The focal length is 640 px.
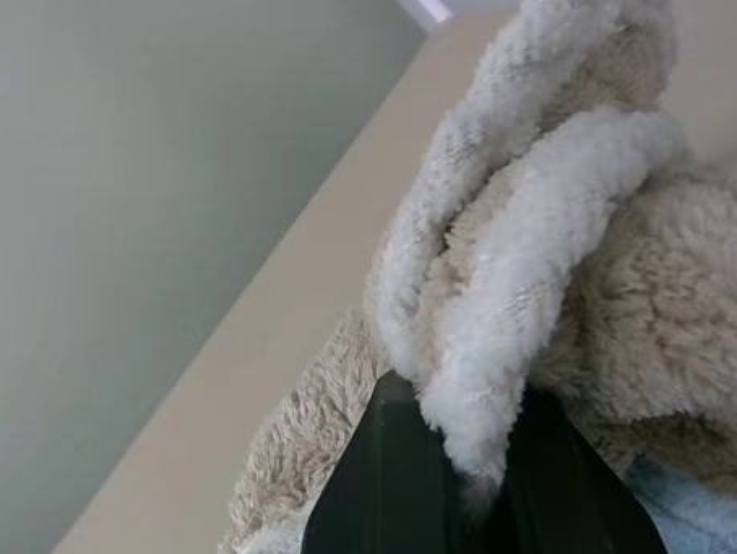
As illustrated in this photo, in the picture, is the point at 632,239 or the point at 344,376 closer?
the point at 632,239

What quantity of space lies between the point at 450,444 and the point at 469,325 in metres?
0.012

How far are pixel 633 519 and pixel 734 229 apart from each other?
3.1cm

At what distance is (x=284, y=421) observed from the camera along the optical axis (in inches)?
4.14

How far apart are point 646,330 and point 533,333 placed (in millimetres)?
15

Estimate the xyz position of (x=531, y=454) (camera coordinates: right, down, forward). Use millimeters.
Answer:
(16, 18, 63)

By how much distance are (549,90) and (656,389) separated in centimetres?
3.5

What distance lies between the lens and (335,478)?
0.064 m

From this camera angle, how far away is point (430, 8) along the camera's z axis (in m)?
0.879

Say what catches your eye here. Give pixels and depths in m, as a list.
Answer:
- towel (713, 293): 0.064 m

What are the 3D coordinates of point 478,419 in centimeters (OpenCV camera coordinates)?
(1.1, 1.4, 6.2)

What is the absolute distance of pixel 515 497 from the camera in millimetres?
61

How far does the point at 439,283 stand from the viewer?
7.2 cm

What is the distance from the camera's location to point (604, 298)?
0.072 meters

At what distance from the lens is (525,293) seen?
0.061 metres

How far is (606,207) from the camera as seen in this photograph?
0.213ft

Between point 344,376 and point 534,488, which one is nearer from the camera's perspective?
point 534,488
